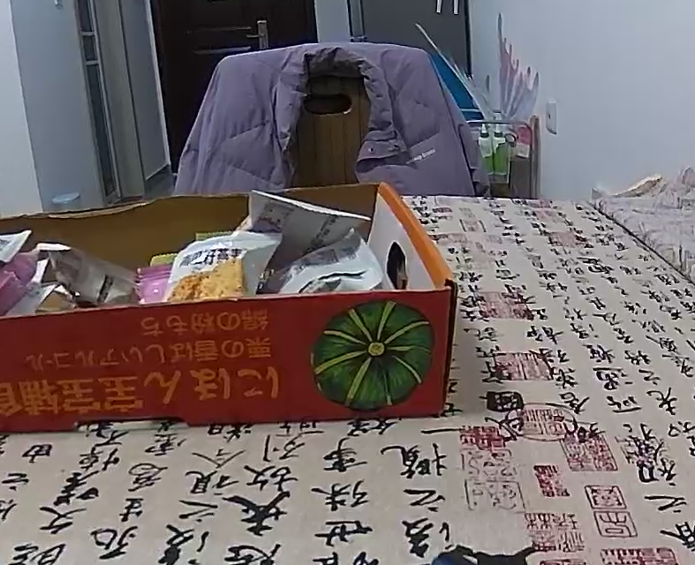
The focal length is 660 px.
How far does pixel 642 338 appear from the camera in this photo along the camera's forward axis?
0.419 metres

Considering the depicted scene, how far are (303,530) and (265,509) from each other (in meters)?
0.021

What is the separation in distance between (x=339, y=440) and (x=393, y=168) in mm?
1008

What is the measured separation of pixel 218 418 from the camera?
318mm

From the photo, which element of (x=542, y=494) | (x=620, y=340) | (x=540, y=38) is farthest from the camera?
(x=540, y=38)

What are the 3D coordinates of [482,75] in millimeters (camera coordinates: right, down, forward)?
(618, -921, 2777)

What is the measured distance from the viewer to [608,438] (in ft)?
1.022

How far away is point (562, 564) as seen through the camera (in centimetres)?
23.0

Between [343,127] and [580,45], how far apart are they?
2.623 feet

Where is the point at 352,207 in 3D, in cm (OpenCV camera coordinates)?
(0.5, -5.9, 51.5)

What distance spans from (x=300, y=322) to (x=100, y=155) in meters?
3.662

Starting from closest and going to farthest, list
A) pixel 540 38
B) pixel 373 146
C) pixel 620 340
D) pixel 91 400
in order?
1. pixel 91 400
2. pixel 620 340
3. pixel 373 146
4. pixel 540 38

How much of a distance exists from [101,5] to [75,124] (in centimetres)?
108.2

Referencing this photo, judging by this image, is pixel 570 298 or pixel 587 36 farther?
pixel 587 36

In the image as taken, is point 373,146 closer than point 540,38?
Yes

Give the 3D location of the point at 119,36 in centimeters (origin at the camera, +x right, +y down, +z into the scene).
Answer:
(-139.0, -166.0, 391.3)

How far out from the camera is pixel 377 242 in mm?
497

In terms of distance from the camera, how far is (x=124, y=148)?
3.972 meters

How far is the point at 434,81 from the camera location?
1278 millimetres

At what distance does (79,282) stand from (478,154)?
110.3cm

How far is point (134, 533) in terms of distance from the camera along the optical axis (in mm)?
245

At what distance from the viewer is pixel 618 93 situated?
1417 millimetres

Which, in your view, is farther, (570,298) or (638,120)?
(638,120)
